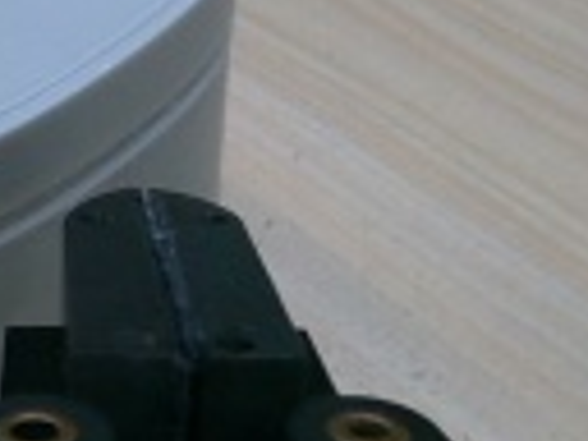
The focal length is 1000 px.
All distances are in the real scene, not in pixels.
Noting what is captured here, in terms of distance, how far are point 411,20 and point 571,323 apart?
9.9cm

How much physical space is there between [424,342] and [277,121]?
70 mm

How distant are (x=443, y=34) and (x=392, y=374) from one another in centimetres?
10.9

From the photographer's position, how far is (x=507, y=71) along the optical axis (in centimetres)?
28.4

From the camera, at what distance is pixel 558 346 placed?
0.234m

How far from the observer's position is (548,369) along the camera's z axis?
230mm

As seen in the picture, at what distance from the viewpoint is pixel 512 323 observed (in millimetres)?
236

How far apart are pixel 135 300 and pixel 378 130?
0.617ft

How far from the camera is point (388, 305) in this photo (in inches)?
9.22

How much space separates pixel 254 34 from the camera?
282 millimetres

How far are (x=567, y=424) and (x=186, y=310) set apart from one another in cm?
15.8

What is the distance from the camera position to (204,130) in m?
0.122

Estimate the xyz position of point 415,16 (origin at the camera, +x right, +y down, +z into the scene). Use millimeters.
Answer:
(32, -57, 294)

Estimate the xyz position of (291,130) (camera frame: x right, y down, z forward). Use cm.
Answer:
(-0.2, -2.3, 26.2)

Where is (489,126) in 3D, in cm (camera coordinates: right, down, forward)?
(4.7, -2.4, 27.2)

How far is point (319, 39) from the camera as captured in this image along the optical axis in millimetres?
284

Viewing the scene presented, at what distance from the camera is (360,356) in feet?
0.740
